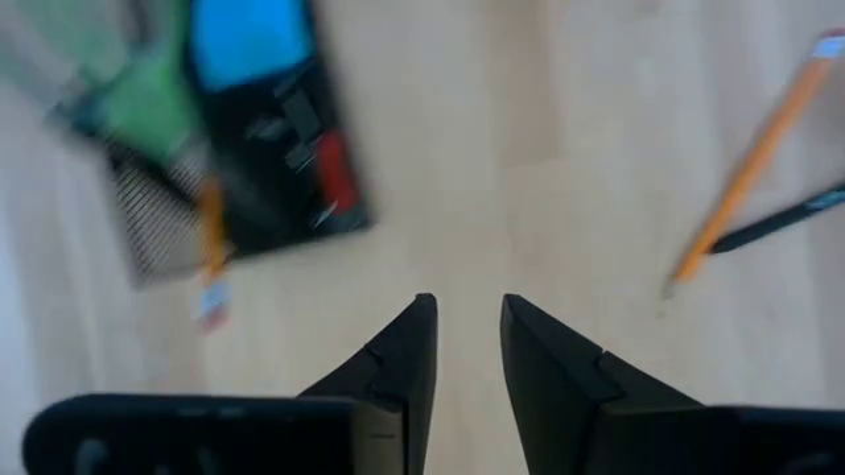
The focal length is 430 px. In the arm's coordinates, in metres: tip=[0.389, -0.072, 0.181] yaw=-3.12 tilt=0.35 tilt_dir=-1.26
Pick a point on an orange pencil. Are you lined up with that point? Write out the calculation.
Orange pencil: pixel (802, 91)
Spot straight below the gripper: (470, 265)
Error right in the image ≈ 0.212 m
Error up in the image ≈ 0.113 m
Image right, in the arm's axes = (cos(yaw), sin(yaw)) = (cos(-3.12), sin(-3.12)) = (-1.000, -0.022)
Image up, in the arm's axes = (-sin(yaw), cos(yaw)) = (0.022, -1.000)
Move = error right × image right + error up × image up = 0.212 × (-1.000, -0.022) + 0.113 × (0.022, -1.000) = (-0.210, -0.118) m
Goal = tip + move = (0.389, -0.072) + (-0.210, -0.118) = (0.179, -0.190) m
Distance to move = √((-0.210)² + (-0.118)²) = 0.241 m
Lined up (within 0.02 m)? 0.241 ≥ 0.02, so no
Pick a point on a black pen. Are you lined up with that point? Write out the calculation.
Black pen: pixel (825, 199)
Spot straight below the gripper: (470, 265)
Error right in the image ≈ 0.229 m
Error up in the image ≈ 0.044 m
Image right, in the arm's axes = (cos(yaw), sin(yaw)) = (cos(-3.12), sin(-3.12)) = (-1.000, -0.022)
Image up, in the arm's axes = (-sin(yaw), cos(yaw)) = (0.022, -1.000)
Move = error right × image right + error up × image up = 0.229 × (-1.000, -0.022) + 0.044 × (0.022, -1.000) = (-0.228, -0.049) m
Goal = tip + move = (0.389, -0.072) + (-0.228, -0.049) = (0.161, -0.121) m
Distance to move = √((-0.228)² + (-0.049)²) = 0.233 m
Lined up (within 0.02 m)? 0.233 ≥ 0.02, so no
